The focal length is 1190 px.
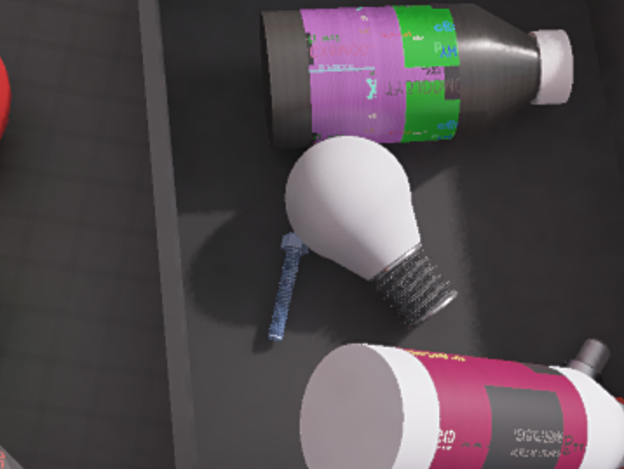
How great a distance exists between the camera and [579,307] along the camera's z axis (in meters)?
0.49

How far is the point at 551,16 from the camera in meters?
0.54

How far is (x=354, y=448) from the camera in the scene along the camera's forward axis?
0.36 metres

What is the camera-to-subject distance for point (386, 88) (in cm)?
46.7

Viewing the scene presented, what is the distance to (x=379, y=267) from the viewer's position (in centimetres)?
46.2

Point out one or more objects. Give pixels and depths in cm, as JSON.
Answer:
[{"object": "bulb", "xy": [365, 222], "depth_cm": 45.3}, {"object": "bottle", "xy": [403, 72], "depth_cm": 46.7}]

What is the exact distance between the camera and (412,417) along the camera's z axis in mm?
349

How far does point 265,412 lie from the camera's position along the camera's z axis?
46.8 centimetres

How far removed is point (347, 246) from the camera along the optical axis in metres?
0.46
